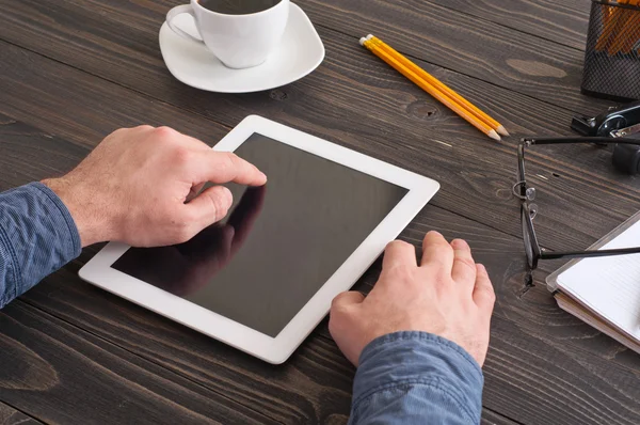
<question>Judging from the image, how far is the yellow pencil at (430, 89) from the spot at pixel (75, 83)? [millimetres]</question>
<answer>Somewhere around 328 mm.</answer>
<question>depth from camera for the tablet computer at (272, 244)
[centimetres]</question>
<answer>The camera is 95.0 cm from the tablet computer at (272, 244).</answer>
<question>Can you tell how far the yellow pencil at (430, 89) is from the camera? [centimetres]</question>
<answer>It's about 108.9 cm away.</answer>
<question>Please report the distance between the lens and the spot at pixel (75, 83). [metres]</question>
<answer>1.118 m or so.</answer>
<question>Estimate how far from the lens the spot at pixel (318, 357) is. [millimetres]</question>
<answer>It's roughly 891 mm from the lens.</answer>
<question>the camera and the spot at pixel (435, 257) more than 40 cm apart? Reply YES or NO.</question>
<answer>YES</answer>
